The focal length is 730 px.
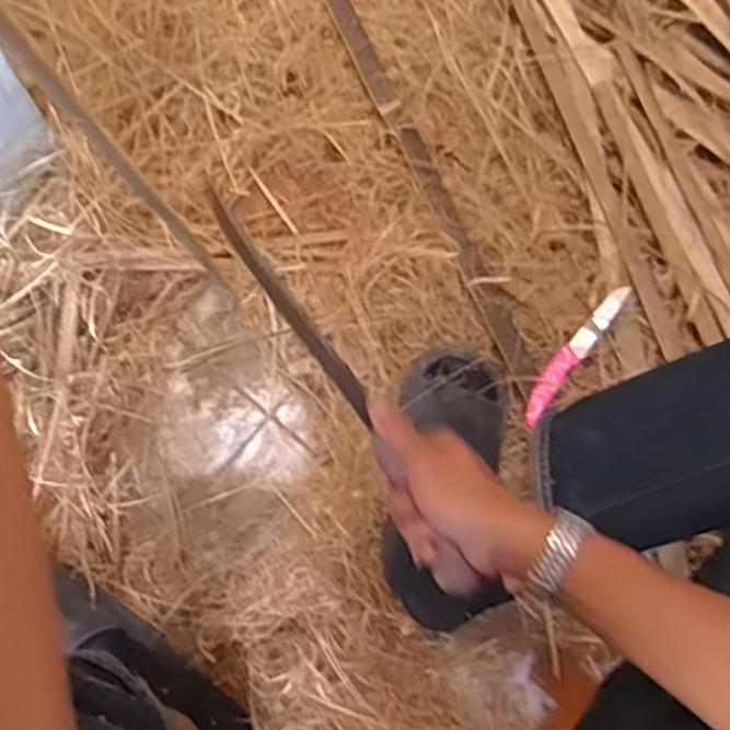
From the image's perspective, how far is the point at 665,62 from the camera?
3.025 feet

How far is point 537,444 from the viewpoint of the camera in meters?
0.697

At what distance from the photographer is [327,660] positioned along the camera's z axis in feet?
2.441

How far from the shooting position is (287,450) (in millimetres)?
837

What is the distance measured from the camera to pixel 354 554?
2.549 feet

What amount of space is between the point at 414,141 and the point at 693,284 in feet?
1.143

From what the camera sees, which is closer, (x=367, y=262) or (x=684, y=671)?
(x=684, y=671)

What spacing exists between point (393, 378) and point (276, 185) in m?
0.269

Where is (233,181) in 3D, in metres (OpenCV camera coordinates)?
(-0.156, -0.217, 0.845)

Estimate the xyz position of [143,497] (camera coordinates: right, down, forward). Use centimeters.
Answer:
(-25.0, 14.9, 79.7)

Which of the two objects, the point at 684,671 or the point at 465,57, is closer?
the point at 684,671

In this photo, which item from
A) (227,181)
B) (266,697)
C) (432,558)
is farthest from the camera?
(227,181)

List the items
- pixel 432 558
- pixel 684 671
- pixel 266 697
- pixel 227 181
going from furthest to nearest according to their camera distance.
pixel 227 181 → pixel 266 697 → pixel 432 558 → pixel 684 671

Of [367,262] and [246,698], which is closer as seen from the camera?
[246,698]

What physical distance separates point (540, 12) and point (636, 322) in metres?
0.387

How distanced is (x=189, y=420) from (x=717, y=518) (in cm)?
53.2

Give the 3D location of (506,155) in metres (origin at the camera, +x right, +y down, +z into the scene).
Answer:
(0.158, -0.241, 0.869)

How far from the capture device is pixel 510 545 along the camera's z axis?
488 mm

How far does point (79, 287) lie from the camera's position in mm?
797

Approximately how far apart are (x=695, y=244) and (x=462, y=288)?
26.4 centimetres

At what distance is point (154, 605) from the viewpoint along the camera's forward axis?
758 millimetres

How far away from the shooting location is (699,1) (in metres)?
0.933

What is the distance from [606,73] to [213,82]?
1.515 feet
